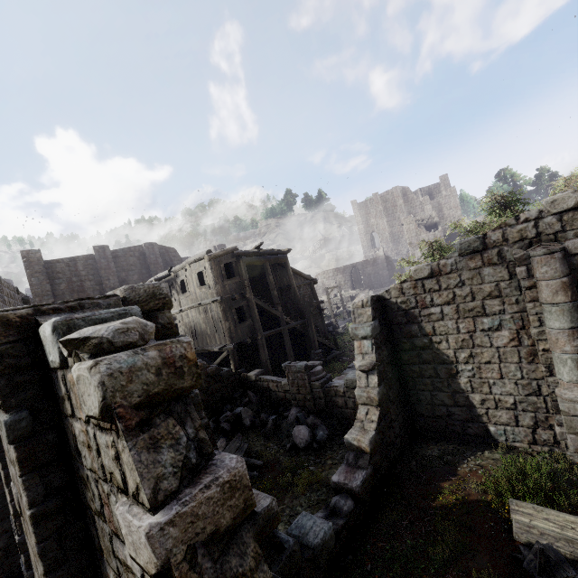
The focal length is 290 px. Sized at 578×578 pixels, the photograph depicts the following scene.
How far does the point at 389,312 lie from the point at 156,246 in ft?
87.2

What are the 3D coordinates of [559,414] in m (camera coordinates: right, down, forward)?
(7.07, 3.29, 7.55)

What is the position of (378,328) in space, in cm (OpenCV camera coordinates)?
(303, 133, 976)

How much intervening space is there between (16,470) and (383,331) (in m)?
9.38

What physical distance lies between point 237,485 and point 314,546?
517 cm

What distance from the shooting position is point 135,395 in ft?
6.88

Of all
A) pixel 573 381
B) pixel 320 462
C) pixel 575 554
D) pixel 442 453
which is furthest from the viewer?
pixel 320 462

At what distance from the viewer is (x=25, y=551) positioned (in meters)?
5.62

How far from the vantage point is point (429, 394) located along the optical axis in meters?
9.87

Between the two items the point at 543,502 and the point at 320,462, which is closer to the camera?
the point at 543,502

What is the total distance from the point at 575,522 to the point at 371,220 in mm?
64660

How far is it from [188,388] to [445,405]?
32.3ft

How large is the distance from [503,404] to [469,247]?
473 cm

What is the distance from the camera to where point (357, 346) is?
32.0 feet

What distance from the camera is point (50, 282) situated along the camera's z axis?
2472 cm

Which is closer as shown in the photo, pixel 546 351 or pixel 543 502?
pixel 543 502

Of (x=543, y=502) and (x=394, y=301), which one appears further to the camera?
(x=394, y=301)

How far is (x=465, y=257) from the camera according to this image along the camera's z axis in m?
8.61

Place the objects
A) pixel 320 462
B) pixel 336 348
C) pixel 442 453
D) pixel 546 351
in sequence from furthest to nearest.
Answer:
pixel 336 348
pixel 320 462
pixel 442 453
pixel 546 351

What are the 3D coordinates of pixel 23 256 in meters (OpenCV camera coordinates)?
(-21.77, -2.62, 23.66)

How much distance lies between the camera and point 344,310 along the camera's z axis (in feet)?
125

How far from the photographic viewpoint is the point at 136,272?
28719 millimetres

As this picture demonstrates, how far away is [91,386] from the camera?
80.8 inches
